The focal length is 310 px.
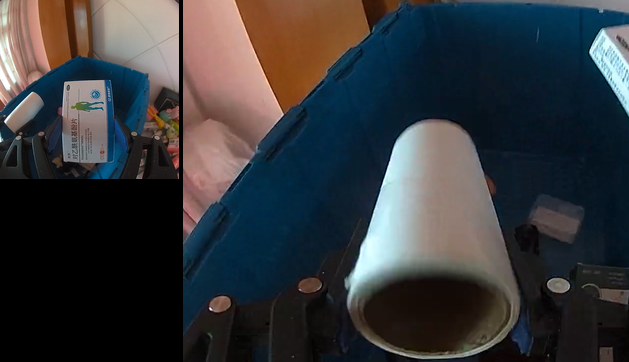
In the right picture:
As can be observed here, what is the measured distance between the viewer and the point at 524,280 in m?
0.081

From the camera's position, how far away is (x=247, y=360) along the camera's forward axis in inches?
2.50

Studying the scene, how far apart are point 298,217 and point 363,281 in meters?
0.218

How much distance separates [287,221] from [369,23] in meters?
0.442

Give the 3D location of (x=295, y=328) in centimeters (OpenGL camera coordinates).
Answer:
(-2.5, -3.4, -6.2)

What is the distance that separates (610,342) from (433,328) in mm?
57

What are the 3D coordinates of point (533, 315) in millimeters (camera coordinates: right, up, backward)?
(31, -35, -69)

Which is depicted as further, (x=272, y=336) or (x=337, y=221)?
(x=337, y=221)

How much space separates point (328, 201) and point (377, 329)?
0.239 meters

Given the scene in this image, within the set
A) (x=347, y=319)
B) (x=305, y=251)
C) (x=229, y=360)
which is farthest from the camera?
(x=305, y=251)

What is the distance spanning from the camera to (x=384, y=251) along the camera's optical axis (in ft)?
0.268

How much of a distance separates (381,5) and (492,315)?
0.602 metres

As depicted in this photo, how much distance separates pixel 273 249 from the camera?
250 millimetres

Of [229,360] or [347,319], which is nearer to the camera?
[229,360]

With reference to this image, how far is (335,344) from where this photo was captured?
68 mm

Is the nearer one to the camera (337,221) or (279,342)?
(279,342)

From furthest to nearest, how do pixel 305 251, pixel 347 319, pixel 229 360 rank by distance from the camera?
pixel 305 251
pixel 347 319
pixel 229 360

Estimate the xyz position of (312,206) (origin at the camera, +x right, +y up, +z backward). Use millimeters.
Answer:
(-91, -26, -294)

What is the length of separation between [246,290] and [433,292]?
0.189m

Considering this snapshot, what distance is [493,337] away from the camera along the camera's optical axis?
0.082 metres

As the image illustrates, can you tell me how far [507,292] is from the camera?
7.5 cm

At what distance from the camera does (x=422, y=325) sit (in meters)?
0.098

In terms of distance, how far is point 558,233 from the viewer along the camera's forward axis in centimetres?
43.4
